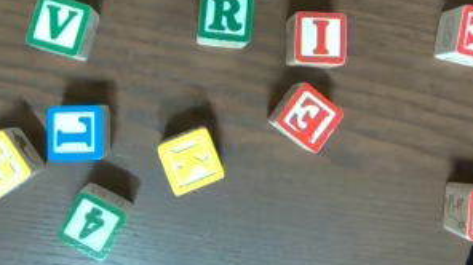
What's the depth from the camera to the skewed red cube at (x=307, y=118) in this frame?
About 29.7 cm
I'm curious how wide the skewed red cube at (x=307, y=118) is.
About 3.4 cm
